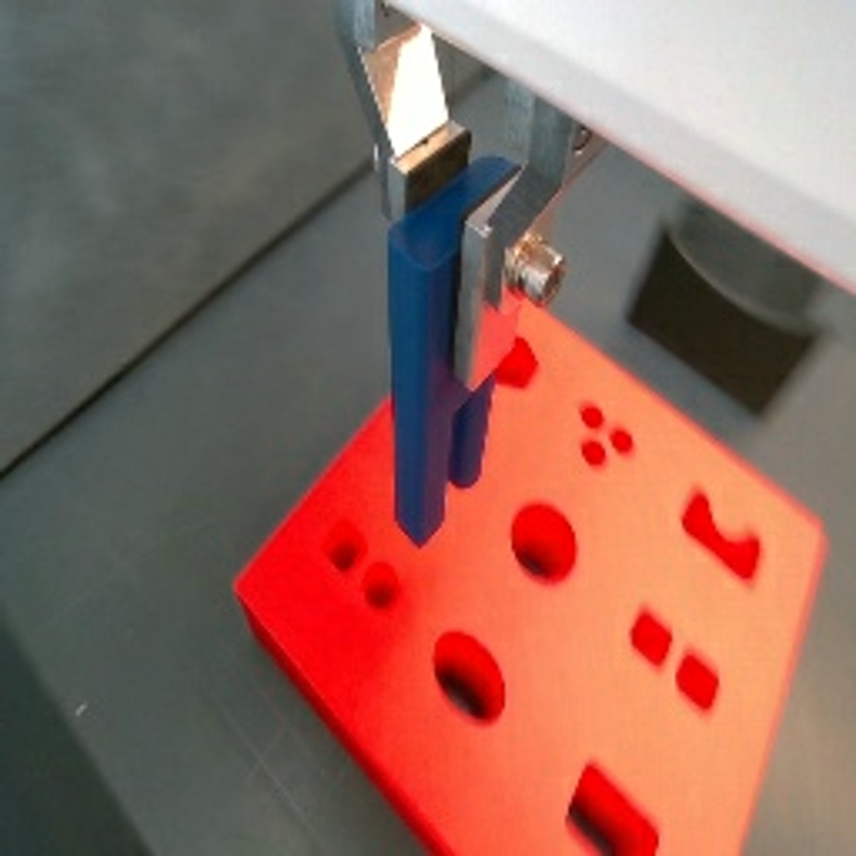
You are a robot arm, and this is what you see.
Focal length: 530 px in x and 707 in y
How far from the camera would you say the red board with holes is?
Around 254 mm.
